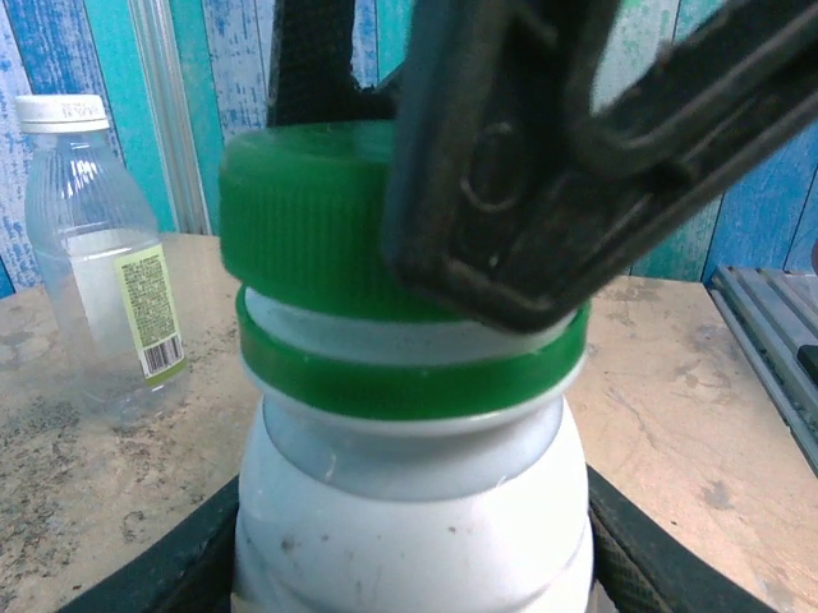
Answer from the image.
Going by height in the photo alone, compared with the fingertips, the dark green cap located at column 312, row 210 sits higher.
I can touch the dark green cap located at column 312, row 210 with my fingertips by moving 0.9 cm left, 6.1 cm up and 2.8 cm back.
